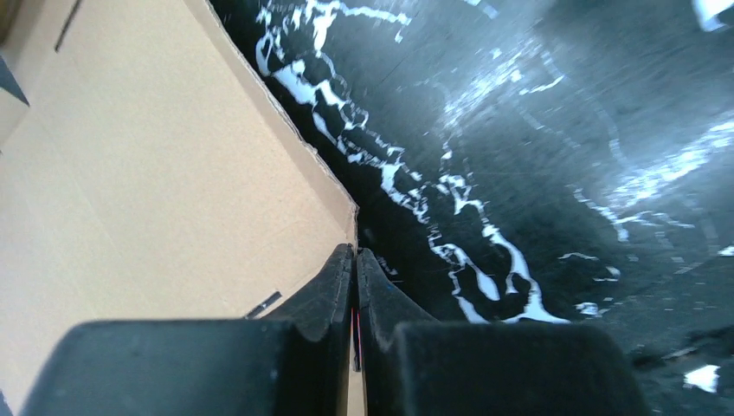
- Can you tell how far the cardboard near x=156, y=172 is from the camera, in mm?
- 253 millimeters
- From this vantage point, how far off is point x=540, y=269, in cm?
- 17 centimeters
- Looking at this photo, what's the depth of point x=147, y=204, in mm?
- 259 millimeters
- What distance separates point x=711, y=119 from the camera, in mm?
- 137 millimeters
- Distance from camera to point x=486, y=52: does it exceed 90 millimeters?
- yep
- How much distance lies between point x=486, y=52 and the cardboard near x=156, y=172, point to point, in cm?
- 22 centimeters
